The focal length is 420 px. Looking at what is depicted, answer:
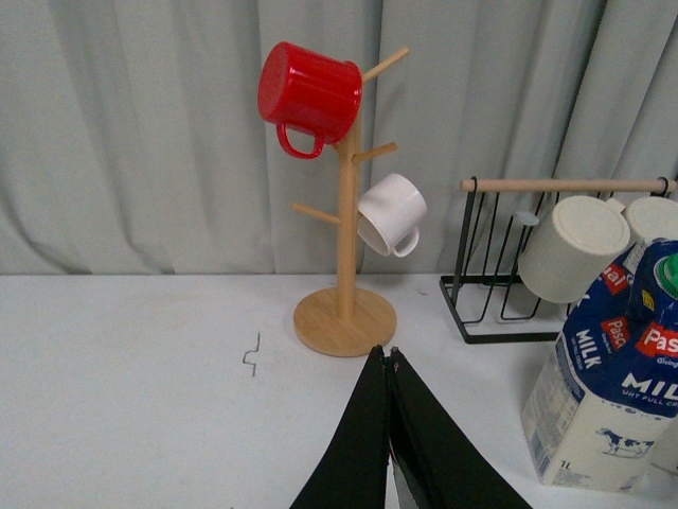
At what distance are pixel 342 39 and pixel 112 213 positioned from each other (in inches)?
13.83

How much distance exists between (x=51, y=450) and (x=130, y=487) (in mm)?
89

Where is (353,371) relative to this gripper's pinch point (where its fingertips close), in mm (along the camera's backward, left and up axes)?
(-353, -7, -98)

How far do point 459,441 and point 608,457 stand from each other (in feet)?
1.05

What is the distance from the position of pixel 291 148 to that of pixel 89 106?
0.856 ft

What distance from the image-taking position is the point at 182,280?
606mm

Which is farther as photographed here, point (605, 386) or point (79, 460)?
point (79, 460)

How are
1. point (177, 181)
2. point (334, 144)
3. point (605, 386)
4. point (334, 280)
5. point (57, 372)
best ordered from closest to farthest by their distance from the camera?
1. point (605, 386)
2. point (334, 144)
3. point (57, 372)
4. point (177, 181)
5. point (334, 280)

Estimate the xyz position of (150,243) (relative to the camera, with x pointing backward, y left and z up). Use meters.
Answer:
(-0.576, 0.257, 0.024)

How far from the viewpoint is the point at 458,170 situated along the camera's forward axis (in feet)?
1.73

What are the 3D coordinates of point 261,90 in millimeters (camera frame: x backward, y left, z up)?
(-368, 68, 149)

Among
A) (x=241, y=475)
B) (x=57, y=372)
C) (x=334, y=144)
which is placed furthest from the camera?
(x=57, y=372)

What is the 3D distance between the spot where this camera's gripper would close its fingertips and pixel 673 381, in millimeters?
249

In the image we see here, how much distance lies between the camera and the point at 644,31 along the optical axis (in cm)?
43.2

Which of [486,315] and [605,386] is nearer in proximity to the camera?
[605,386]

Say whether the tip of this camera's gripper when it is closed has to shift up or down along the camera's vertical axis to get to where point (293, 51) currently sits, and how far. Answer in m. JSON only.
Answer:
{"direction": "up", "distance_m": 0.187}

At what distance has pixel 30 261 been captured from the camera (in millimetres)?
590

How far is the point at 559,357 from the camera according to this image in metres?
0.34

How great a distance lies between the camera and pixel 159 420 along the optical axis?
1.297 feet

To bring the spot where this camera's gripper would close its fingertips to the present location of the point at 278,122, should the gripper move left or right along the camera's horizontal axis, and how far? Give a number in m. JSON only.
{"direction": "left", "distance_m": 0.059}

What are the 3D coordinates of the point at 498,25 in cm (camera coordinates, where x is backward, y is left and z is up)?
(-43.9, -16.7, 24.6)

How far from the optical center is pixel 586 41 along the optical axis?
1.504ft

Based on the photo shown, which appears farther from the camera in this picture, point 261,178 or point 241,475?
point 261,178

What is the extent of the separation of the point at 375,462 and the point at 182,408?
0.39m

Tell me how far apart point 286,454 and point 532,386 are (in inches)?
10.31

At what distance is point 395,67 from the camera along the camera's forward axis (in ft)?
1.43

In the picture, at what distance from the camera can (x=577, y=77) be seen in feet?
1.58
